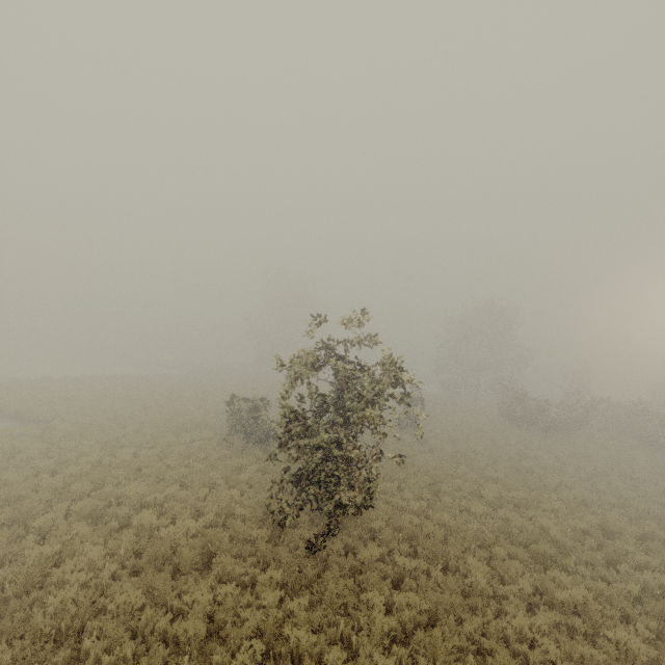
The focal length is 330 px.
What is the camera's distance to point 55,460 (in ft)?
44.8

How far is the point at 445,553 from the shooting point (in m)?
9.71

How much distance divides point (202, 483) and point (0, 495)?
622 cm

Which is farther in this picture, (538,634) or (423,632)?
(538,634)

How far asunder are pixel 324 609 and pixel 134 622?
13.2ft

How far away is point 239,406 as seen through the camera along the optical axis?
60.5ft

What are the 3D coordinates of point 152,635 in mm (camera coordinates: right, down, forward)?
(-3503, 5886, 6461)

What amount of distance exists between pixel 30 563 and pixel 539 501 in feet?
56.4

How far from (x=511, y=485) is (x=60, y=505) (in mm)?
18115

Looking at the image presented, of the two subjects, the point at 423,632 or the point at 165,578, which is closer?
the point at 423,632

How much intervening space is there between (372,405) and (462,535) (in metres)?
5.40

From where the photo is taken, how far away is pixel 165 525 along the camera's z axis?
391 inches

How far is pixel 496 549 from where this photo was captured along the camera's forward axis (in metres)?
10.3

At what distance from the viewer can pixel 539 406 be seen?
29922 mm

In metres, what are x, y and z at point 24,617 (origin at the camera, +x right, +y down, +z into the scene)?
(-5.56, 5.14, 6.00)

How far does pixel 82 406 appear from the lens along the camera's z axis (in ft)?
73.5

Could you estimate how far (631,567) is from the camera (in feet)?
33.9

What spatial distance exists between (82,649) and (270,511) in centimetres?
469

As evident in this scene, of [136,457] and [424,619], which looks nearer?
[424,619]

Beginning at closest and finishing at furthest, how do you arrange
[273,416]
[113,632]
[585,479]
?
1. [113,632]
2. [585,479]
3. [273,416]

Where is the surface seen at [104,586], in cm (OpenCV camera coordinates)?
(-515, 574, 751)

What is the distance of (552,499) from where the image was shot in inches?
579

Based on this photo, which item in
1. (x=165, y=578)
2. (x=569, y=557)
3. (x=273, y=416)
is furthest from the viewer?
(x=273, y=416)
